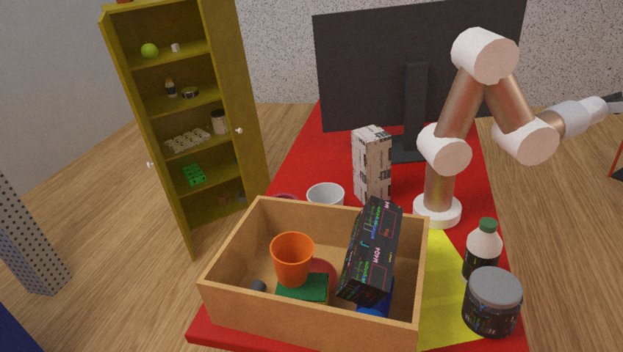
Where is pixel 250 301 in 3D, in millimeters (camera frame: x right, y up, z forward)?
(-105, -215, 639)

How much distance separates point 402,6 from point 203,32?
1.242m

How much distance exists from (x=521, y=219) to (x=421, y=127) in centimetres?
112.2

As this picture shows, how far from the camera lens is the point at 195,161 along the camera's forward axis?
2.172 metres

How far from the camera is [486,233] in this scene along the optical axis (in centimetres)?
66.7

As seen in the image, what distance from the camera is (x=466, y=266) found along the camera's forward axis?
72.1cm

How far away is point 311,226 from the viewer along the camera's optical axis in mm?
849

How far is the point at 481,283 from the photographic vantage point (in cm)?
62.6

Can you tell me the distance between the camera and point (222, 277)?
72.6 centimetres

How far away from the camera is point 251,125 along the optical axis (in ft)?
6.235

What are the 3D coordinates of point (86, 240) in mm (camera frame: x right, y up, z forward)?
(-1268, -362, 2105)

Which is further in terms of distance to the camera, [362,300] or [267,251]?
[267,251]

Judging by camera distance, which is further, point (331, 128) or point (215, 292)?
point (331, 128)

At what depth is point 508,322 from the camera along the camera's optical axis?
61.1cm

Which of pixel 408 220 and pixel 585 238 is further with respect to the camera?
pixel 585 238

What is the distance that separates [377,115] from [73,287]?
66.39 inches

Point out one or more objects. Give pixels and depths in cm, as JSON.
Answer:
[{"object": "bottle", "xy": [482, 248], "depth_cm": 67.2}, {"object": "monitor", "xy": [399, 64], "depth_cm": 103.8}, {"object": "box", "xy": [371, 254], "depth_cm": 60.8}]

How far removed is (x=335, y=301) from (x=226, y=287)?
22.2 centimetres
